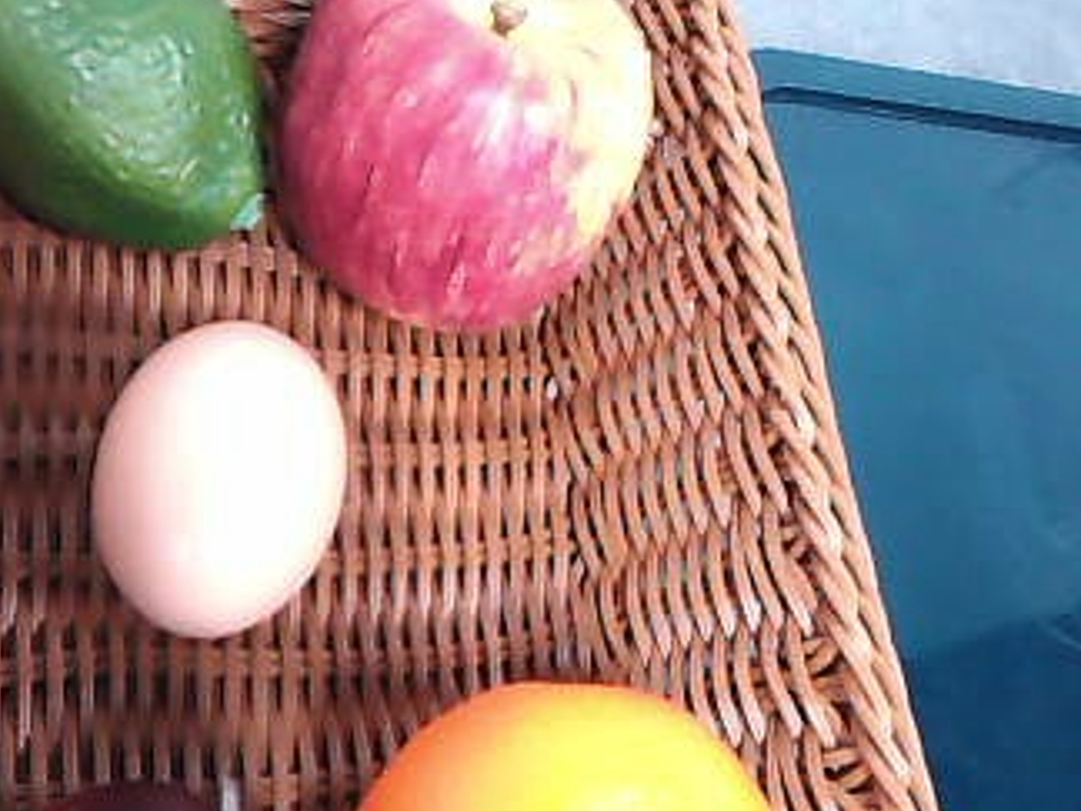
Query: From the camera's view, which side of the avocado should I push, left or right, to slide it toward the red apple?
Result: left
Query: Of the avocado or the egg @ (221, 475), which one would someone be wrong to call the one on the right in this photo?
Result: the avocado
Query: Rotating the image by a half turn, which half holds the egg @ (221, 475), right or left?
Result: right
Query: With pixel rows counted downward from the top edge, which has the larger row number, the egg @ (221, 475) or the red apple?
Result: the egg
